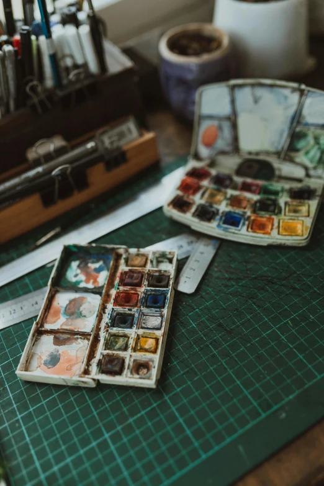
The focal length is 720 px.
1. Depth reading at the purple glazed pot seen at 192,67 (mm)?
715 millimetres
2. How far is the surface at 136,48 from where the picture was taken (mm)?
822 millimetres
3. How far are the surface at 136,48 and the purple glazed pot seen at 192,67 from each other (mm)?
132 millimetres
